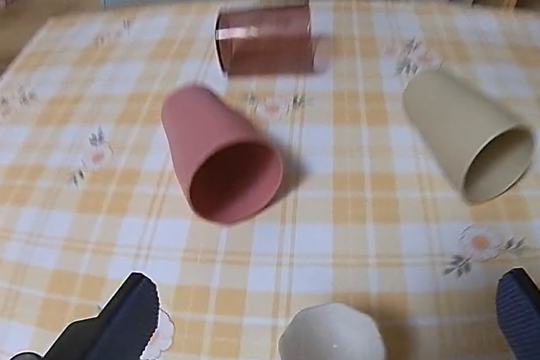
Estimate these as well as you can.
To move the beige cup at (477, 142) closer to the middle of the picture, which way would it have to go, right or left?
left
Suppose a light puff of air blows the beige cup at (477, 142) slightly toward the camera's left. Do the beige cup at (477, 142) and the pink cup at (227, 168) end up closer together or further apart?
closer together
